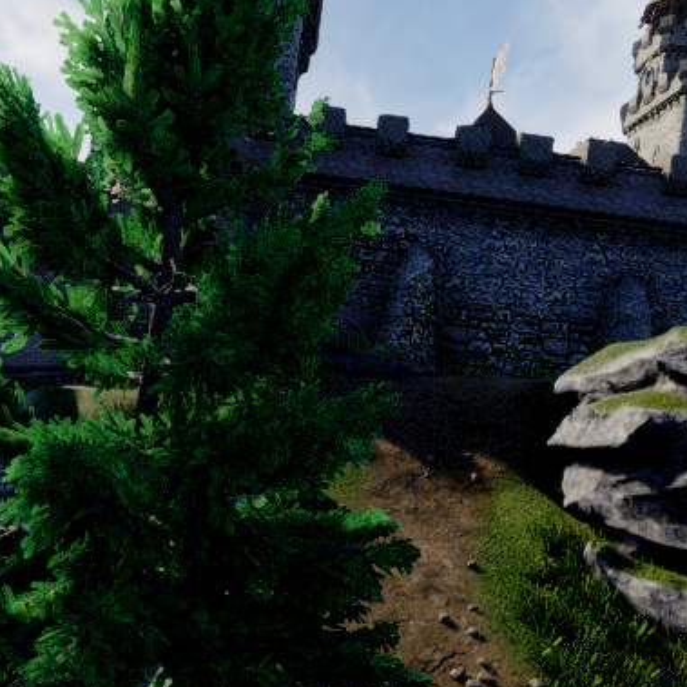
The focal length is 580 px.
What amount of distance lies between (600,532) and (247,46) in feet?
39.4

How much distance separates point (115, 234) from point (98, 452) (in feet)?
7.84

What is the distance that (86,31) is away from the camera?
4155 millimetres

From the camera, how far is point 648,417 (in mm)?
11751

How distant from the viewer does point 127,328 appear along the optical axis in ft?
75.7

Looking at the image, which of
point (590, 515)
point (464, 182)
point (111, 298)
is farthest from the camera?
point (464, 182)

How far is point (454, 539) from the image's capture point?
13.8 metres

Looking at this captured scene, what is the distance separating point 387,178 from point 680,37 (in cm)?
6262

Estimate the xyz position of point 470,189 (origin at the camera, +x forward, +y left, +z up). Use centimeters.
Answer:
(2876, -592, 732)

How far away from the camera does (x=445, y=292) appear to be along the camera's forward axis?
2892cm

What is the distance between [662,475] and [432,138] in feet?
69.0

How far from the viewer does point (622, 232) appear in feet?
98.6

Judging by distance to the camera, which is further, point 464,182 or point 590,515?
point 464,182

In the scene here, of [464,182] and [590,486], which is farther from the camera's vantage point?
[464,182]

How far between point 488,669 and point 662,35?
267ft

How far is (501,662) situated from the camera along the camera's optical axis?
10101 millimetres

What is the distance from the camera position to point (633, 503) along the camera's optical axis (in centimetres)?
1218

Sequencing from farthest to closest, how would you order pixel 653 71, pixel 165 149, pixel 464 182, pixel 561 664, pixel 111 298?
pixel 653 71, pixel 464 182, pixel 561 664, pixel 111 298, pixel 165 149

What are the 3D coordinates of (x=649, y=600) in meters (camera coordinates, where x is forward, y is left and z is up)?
(11.59, -5.81, -4.96)

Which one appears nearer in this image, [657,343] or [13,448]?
[13,448]

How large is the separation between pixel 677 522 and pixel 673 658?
2.43 meters

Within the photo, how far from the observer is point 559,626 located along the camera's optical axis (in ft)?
36.2

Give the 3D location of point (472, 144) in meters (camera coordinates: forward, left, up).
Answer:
(28.30, -5.89, 9.32)
